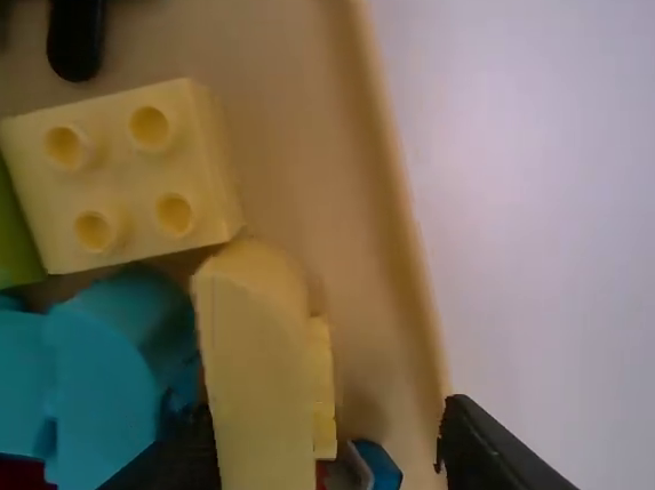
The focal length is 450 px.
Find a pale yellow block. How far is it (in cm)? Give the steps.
Pixel: (122, 179)
Endpoints: (20, 199), (226, 155)
Size in the image = √((226 − 20)² + (199 − 155)²) = 211 px
True size ≈ 4.3 cm
Depth = focal length × true size / size in the image = 450 × 4.3 / 211 = 9.2 cm
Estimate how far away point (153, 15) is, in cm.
9.7
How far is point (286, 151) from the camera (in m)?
0.105
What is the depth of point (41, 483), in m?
0.110
